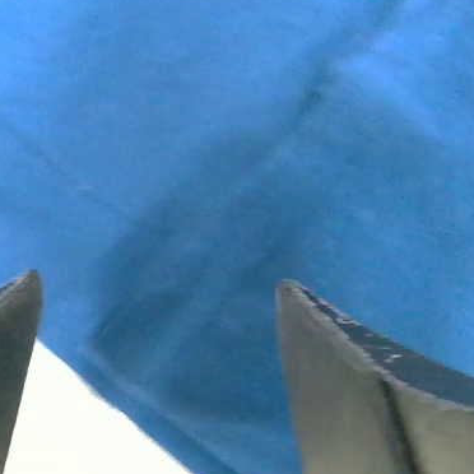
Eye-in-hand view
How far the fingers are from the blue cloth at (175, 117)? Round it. From the fingertips, the distance to the blue cloth at (175, 117) comes to 10 cm.
